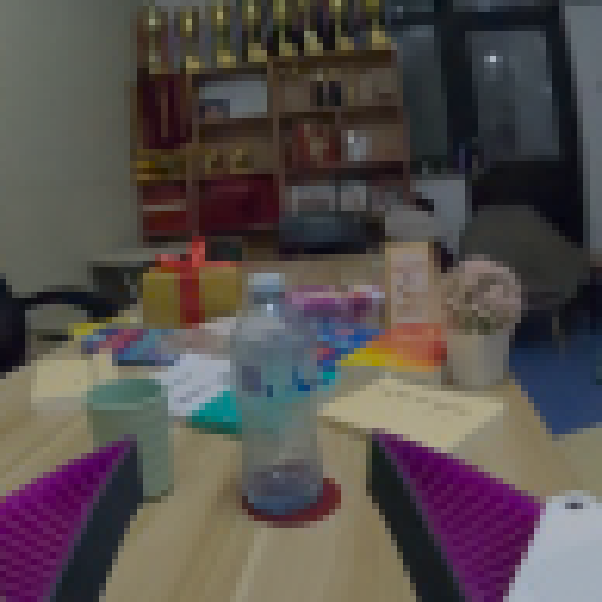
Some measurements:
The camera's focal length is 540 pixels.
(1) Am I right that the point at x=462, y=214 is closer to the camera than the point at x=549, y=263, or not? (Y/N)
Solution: N
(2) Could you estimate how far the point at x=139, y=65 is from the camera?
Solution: The range from the camera to the point at x=139, y=65 is 3.52 m.
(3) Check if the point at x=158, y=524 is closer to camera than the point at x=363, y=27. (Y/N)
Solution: Y
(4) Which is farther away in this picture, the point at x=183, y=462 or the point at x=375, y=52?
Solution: Between the point at x=183, y=462 and the point at x=375, y=52, the object deeper in the scene is the point at x=375, y=52.
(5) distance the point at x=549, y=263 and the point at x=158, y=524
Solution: Between the point at x=549, y=263 and the point at x=158, y=524, the distance is 2.84 m.
